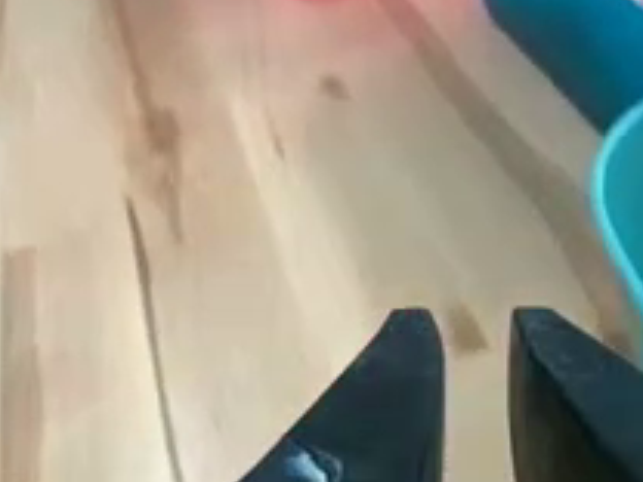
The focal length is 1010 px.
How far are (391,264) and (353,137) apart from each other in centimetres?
6.2

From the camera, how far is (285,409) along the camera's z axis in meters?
0.24

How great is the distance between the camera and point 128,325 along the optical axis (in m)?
0.27

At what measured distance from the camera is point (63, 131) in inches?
13.85

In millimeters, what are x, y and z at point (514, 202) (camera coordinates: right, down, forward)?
(55, -11, 281)

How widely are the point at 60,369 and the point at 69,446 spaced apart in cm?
2.5

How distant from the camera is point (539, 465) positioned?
95 mm

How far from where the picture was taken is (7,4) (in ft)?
1.42

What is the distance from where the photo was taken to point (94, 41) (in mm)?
397

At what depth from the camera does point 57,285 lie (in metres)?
0.29

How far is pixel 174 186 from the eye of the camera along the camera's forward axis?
0.32m

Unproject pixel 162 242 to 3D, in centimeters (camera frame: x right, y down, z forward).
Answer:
(-4.5, 0.0, 29.3)

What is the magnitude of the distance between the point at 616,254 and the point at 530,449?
2.90 inches

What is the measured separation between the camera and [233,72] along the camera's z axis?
0.36m

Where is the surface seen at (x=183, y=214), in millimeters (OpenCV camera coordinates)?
(-40, -8, 301)
